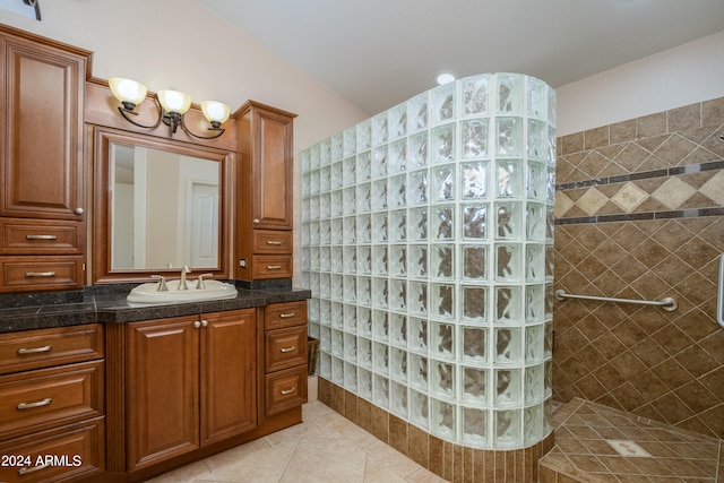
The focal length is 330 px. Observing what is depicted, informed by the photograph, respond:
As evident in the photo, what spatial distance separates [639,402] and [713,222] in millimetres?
1182

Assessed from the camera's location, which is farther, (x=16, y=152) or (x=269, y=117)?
(x=269, y=117)

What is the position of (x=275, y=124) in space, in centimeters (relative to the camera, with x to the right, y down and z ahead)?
(-61, -82, 235)

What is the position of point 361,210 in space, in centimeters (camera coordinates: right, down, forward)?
(0, -20, 215)

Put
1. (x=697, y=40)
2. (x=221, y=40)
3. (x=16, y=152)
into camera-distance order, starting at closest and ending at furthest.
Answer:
(x=16, y=152) < (x=697, y=40) < (x=221, y=40)

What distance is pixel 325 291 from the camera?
8.16 ft

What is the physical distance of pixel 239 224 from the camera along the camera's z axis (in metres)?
2.37

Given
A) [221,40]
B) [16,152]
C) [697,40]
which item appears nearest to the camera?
[16,152]

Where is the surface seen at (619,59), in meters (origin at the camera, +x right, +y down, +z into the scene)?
(1.64, -1.16, 2.13)

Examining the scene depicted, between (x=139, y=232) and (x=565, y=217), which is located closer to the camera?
(x=139, y=232)

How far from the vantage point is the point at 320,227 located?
2.51 meters

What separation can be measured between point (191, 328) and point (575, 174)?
2728 millimetres

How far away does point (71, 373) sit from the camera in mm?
1437

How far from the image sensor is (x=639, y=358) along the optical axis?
214 centimetres

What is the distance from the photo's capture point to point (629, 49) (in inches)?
80.0

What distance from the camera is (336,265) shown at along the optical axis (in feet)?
7.77

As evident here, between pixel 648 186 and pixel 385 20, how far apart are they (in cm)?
197

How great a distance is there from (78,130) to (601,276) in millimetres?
3250

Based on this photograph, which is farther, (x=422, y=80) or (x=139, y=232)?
(x=422, y=80)

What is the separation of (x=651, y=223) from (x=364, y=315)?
1890mm

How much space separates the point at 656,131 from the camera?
2070mm

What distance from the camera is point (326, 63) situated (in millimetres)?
2652

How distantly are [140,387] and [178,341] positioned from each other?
0.80 ft
